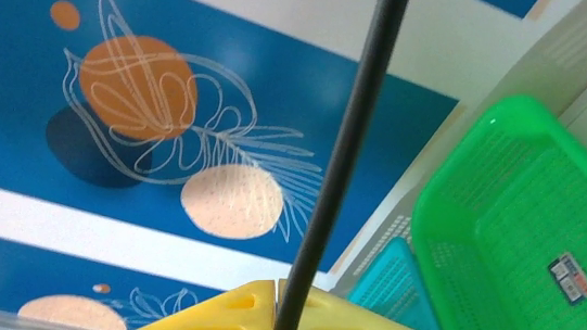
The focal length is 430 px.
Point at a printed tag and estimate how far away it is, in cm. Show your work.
Position in the image: (573, 282)
Endpoints: (560, 286), (583, 270)
Size in the image = √((583 − 560)² + (286 − 270)²) = 28 px
True size ≈ 3.2 cm
Distance = focal length × true size ÷ size in the image = 430 × 3.2 ÷ 28 = 49.1 cm
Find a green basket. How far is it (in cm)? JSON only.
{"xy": [520, 198], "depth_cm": 58.7}
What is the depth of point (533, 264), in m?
0.540
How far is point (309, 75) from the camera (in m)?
0.562
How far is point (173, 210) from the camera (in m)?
0.715
